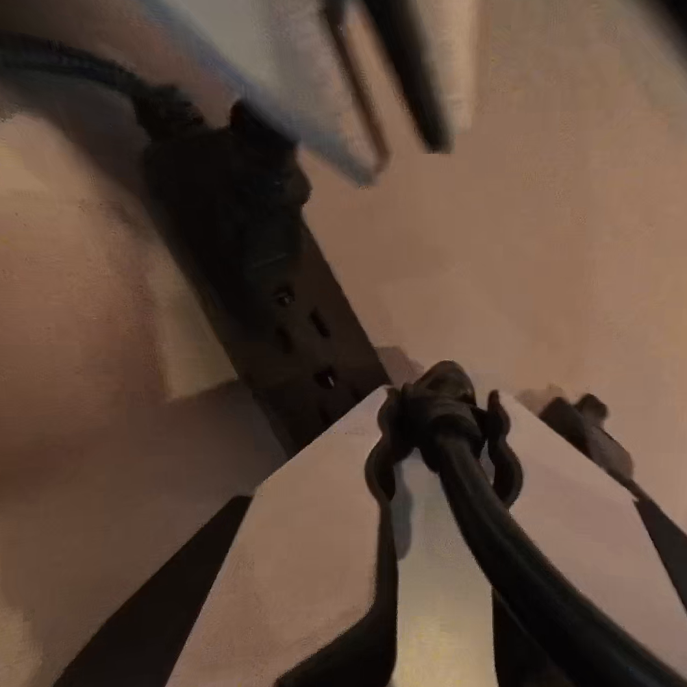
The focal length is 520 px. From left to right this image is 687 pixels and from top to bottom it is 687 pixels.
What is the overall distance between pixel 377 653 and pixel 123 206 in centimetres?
18.0

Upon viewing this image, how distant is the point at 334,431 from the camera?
0.11m

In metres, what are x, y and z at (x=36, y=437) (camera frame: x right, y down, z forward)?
(-0.091, 0.033, 0.180)

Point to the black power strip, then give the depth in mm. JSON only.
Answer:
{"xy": [309, 334], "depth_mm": 182}

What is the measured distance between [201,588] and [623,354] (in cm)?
19.9

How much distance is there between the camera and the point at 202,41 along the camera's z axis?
67 millimetres

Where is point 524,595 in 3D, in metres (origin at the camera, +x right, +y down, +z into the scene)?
(0.026, 0.036, 0.065)

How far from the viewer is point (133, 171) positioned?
0.690 ft

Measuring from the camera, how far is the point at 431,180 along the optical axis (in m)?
0.22

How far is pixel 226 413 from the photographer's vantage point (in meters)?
0.19

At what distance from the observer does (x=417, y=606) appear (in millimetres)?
172

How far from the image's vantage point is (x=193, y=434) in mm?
185

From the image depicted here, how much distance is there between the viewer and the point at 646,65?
25.7 cm
